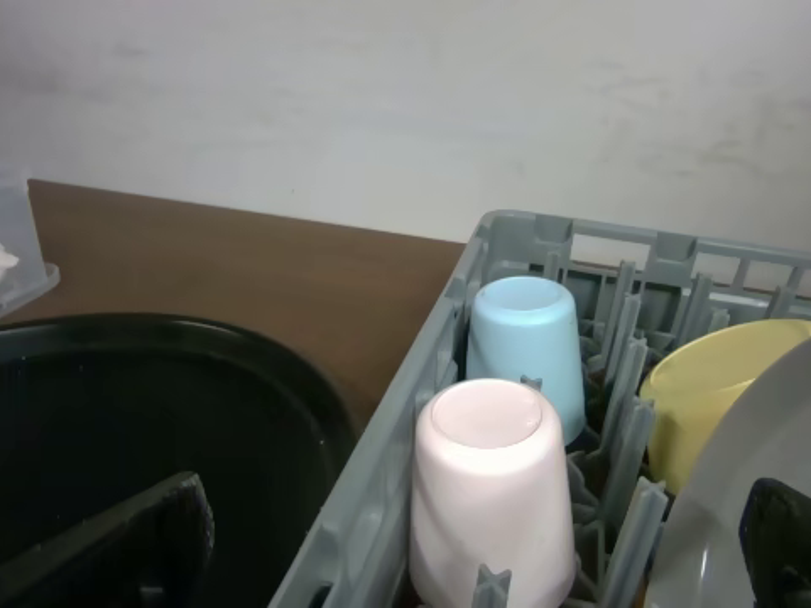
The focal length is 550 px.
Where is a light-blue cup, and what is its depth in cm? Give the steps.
Location: (524, 321)
Endpoints: (467, 360), (580, 360)
Span in the image = 580 - 467 = 113 px
Real span ≈ 6.3 cm
Distance = focal length · real span / span in the image = 550 · 6.3 / 113 = 30.7 cm
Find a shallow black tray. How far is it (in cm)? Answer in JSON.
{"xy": [95, 402], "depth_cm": 35.3}
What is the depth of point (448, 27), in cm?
54.0
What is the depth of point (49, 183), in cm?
71.0
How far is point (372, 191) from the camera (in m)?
0.63
